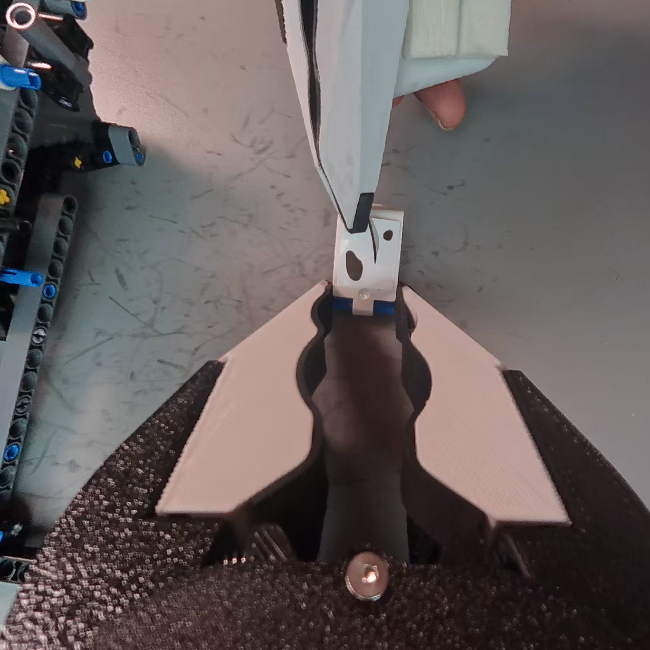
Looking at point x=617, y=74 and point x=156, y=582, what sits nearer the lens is point x=156, y=582.
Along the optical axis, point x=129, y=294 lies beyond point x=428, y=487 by 9.4cm.
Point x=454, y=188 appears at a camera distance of 16.2cm.
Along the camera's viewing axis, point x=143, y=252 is 16.5cm out.
